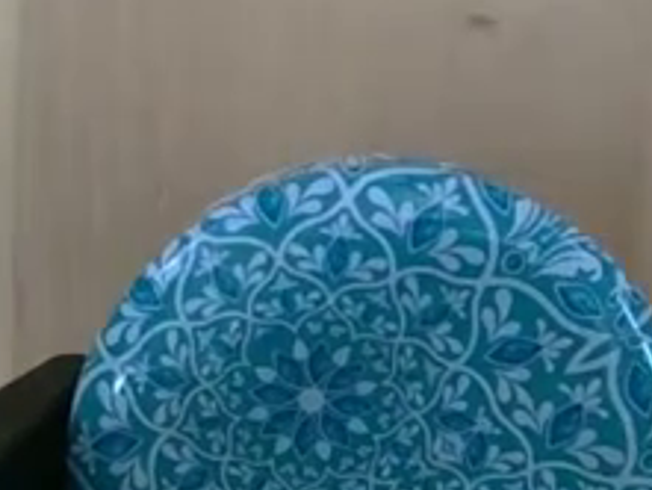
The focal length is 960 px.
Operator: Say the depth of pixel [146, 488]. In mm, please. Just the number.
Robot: 89
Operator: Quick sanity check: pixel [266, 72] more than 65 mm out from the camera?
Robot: yes
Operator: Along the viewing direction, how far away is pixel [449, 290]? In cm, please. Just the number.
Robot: 8.7
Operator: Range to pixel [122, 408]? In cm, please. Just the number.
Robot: 8.9
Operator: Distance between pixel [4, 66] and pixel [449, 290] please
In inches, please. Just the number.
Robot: 3.0
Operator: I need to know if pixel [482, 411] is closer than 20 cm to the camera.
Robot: yes
